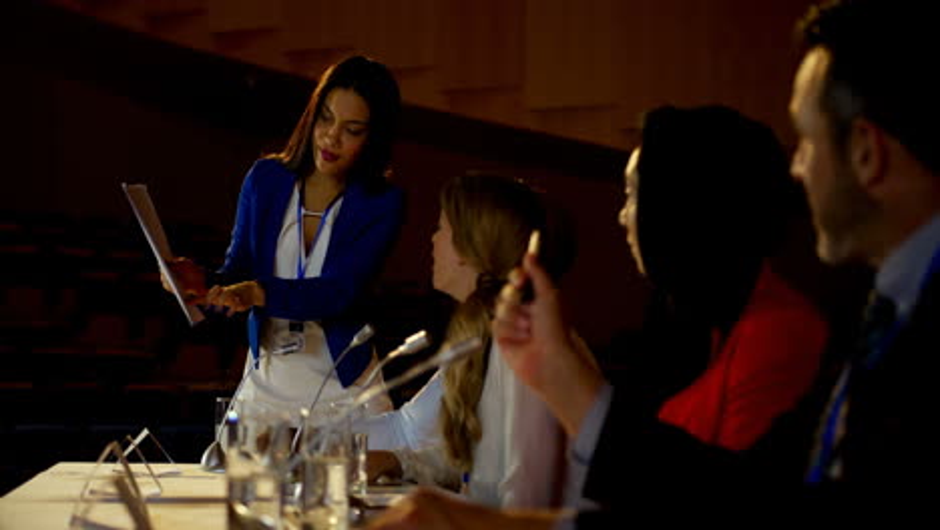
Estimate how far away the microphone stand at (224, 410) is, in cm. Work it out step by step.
Endpoints: (246, 365), (218, 471)
True size ≈ 18.0 cm
Size in pixels = √((246 − 218)² + (471 − 365)²) = 110 px
Focal length ≈ 2280 px
Depth = focal length × true size ÷ size in pixels = 2280 × 18.0 ÷ 110 = 373.1 cm
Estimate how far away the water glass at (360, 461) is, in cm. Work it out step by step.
Endpoints: (359, 433), (358, 496)
True size ≈ 9.4 cm
Size in pixels = √((359 − 358)² + (496 − 433)²) = 63 px
Depth = focal length × true size ÷ size in pixels = 2280 × 9.4 ÷ 63 = 340.2 cm
